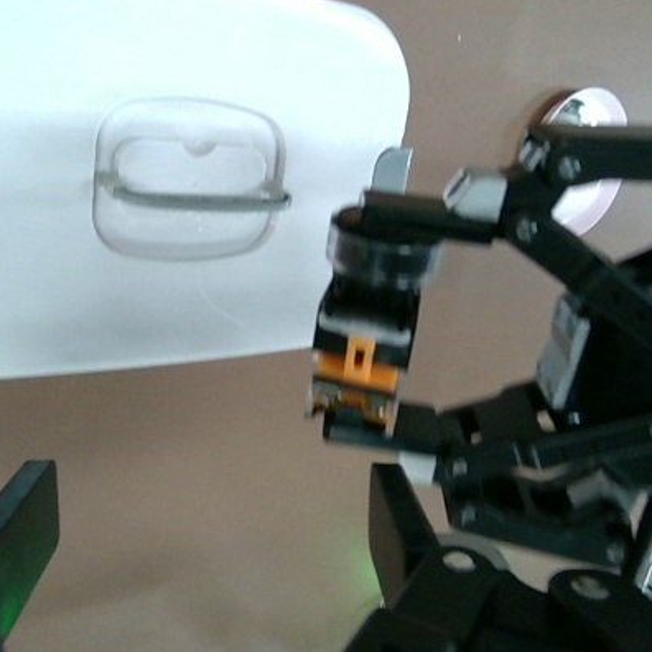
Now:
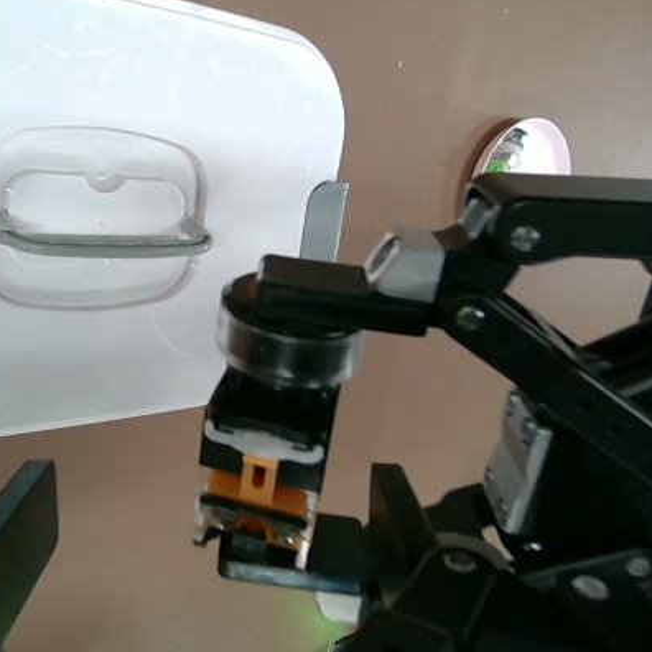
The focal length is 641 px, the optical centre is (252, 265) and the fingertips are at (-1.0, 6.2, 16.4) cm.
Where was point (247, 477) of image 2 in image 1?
[350, 358]
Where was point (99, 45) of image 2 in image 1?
[193, 25]
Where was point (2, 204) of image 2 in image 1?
[113, 167]
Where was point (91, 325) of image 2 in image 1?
[185, 273]
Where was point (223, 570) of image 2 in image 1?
[326, 436]
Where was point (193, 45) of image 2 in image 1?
[273, 22]
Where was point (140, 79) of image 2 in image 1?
[229, 55]
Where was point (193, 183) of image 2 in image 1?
[273, 148]
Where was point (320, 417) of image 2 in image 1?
[407, 310]
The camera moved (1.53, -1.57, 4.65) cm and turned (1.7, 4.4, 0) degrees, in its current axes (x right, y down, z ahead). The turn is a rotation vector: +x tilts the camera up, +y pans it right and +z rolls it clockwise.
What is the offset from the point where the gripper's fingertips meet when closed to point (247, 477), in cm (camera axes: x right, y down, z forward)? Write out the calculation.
Same point in image 1: (350, 358)
Lens distortion: small
With the camera's turn undone = (350, 358) rotated by (-1.7, -4.4, 0) degrees = (300, 377)
Disparity in y = 377 - 477 = -100 px
Pixels from centre = 377 - 265 = 112 px
Depth = (focal length * move down - pixels from centre * move ahead) / disparity = (641 * (-1.57) - 112 * 4.65) / (-100) = (-1006.37 - 520.8) / (-100) = -1527.17 / (-100) = 15.3 cm
Right of the camera = (x - centre x) * depth / focal length = (247 - 252) * 15.3 / 641 = -0.1 cm
Down from the camera = (y - centre y) * depth / focal length = (477 - 265) * 15.3 / 641 = 5.1 cm
From the fingertips = (right, down, depth) - fingertips = (-0.1, 5.1, 15.3) - (-1.0, 6.2, 16.4) = (0.9, -1.1, -1.1) cm
Between the fingers? maybe
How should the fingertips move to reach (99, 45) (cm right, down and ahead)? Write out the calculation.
Same point in image 1: (193, 25)
Lens distortion: small
With the camera's turn undone = (193, 25) rotated by (-1.7, -4.4, 0) degrees = (144, 44)
Disparity in x = 144 - 99 = 45 px
Pixels from centre = 144 - 252 = -108 px
Depth = (focal length * move right - pixels from centre * move ahead) / disparity = (641 * 1.53 - (-108) * 4.65) / 45 = (980.73 - (-502.2)) / 45 = 1482.93 / 45 = 33.0 cm
Right of the camera = (x - centre x) * depth / focal length = (99 - 252) * 33.0 / 641 = -7.9 cm
Down from the camera = (y - centre y) * depth / focal length = (45 - 265) * 33.0 / 641 = -11.3 cm
From the fingertips = (right, down, depth) - fingertips = (-7.9, -11.3, 33.0) - (-1.0, 6.2, 16.4) = (-6.9, -17.5, 16.6) cm
Between the fingers? no
